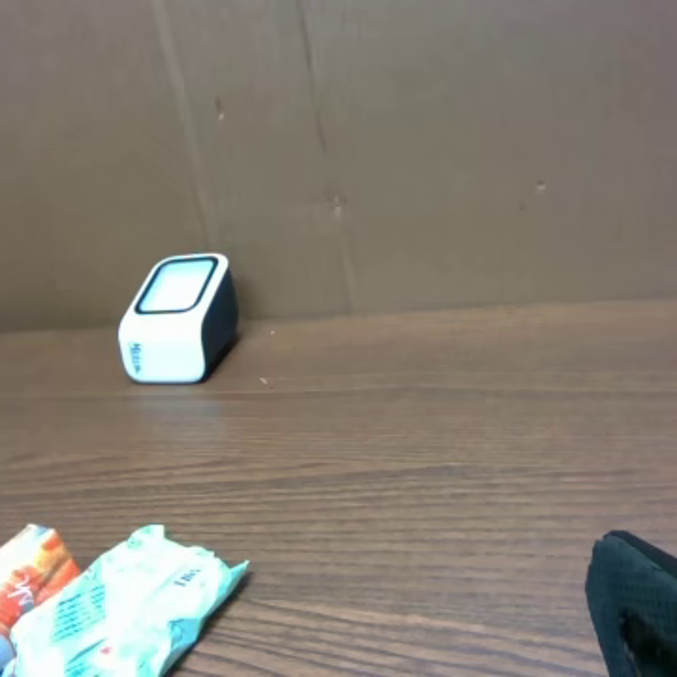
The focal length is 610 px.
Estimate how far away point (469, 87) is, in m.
0.536
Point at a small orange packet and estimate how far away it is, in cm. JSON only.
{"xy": [31, 565], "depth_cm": 31.4}
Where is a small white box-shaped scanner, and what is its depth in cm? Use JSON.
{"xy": [177, 331], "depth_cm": 56.2}
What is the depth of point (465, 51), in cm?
52.6
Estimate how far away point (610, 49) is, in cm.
49.3
